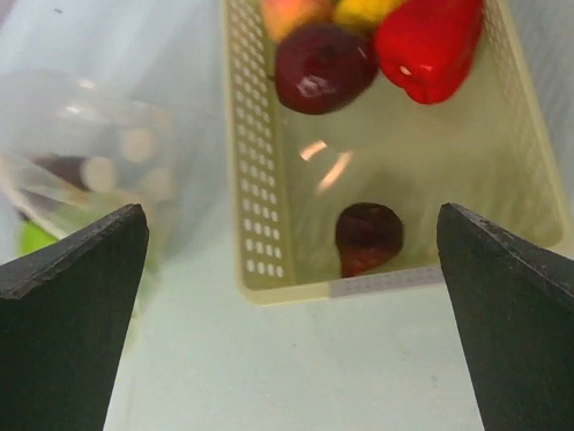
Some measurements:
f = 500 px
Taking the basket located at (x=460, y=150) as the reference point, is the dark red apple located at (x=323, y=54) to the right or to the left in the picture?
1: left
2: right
1

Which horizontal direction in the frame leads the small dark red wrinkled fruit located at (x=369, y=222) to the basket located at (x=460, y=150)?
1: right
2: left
1

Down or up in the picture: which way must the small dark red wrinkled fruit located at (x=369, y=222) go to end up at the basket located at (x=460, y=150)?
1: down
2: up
2

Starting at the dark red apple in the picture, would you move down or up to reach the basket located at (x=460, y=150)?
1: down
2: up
1

